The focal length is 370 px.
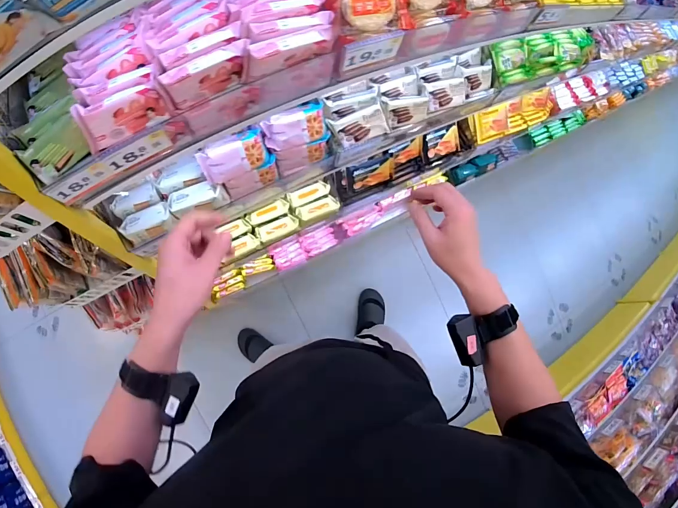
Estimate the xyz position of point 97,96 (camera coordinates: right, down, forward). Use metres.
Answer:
(-0.282, -0.190, 0.339)

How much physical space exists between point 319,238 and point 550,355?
150.7cm

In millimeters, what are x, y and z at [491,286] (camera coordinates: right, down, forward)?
(199, 42, 449)

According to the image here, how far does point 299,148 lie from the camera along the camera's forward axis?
628 millimetres

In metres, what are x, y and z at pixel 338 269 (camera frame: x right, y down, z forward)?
(-0.001, 0.068, 1.635)

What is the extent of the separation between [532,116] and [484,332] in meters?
0.959

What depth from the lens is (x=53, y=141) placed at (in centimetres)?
34.2

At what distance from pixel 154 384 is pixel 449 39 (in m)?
0.655

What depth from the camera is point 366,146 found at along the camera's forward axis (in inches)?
27.42

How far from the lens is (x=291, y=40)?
36.2cm

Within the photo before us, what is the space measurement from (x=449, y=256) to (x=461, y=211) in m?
0.060

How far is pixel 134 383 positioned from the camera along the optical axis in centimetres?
35.7

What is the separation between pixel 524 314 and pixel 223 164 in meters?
1.816

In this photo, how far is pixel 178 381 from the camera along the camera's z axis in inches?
14.10

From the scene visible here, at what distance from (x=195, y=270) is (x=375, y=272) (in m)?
1.301

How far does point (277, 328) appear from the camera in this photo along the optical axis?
154.0cm

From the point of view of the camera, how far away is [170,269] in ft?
1.261

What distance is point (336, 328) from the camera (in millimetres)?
1589
